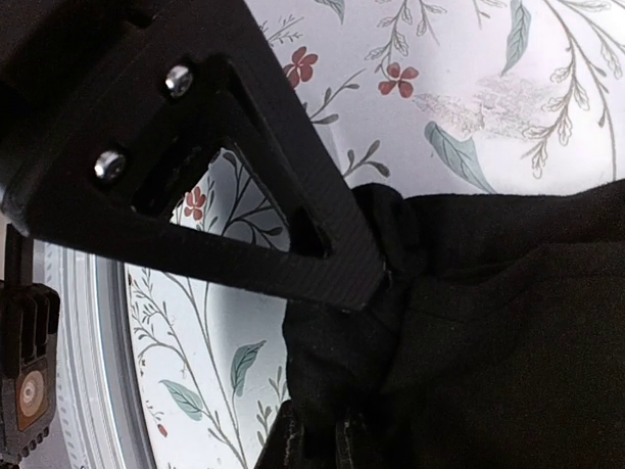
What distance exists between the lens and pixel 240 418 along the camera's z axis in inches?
5.02

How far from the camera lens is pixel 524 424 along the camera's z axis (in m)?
0.073

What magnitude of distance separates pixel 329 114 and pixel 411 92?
31 mm

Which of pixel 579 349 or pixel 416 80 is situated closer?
pixel 579 349

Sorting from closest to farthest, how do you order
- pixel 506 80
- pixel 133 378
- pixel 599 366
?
1. pixel 599 366
2. pixel 506 80
3. pixel 133 378

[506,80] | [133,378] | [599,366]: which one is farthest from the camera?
[133,378]

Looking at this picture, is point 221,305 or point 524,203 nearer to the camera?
point 524,203

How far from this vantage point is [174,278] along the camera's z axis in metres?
0.158

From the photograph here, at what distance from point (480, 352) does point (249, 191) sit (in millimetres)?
102

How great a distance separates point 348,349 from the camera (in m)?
0.091

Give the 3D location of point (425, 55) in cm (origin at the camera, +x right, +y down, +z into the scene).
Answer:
(3.9, -6.2, 10.6)

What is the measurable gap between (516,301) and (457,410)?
3.5 centimetres

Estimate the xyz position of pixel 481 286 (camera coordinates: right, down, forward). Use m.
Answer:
(0.046, 0.014, 0.087)

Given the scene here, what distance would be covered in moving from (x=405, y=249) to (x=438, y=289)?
0.015 m

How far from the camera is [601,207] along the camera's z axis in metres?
0.073

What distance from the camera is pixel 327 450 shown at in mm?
67

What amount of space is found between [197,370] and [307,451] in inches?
3.65

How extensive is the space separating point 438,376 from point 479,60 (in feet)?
0.329

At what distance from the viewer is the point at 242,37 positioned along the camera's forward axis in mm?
63

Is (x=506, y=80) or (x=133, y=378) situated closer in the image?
(x=506, y=80)

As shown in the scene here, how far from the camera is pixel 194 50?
58 mm

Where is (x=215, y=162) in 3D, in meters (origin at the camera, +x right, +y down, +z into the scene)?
(-0.044, -0.032, 0.151)

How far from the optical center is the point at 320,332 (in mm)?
91
